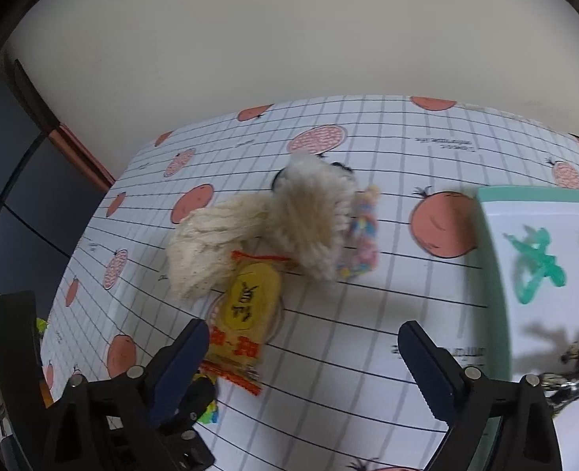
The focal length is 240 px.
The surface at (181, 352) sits 3.1 inches from the camera.
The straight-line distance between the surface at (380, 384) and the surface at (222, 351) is 4.2 inches.
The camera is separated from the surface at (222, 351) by 5.8 inches.
